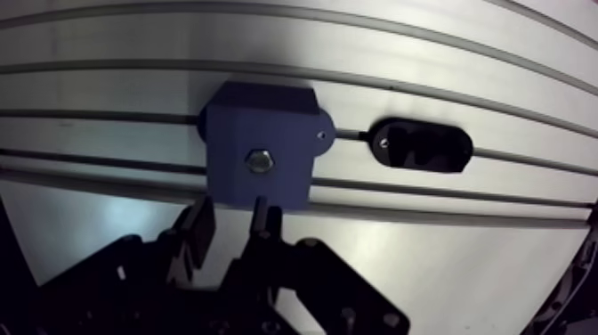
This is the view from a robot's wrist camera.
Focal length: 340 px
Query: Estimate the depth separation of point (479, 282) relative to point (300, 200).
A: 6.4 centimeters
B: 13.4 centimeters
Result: B
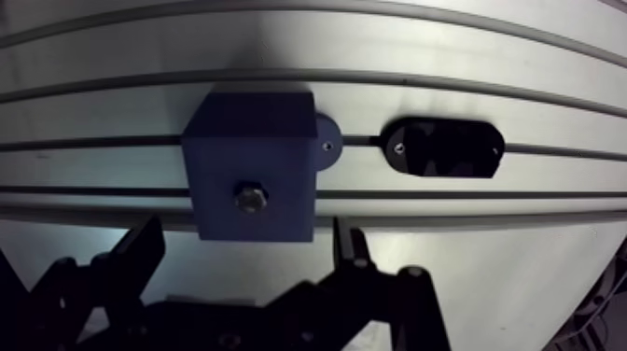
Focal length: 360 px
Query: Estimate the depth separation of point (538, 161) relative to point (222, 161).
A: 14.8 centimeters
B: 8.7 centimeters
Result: B
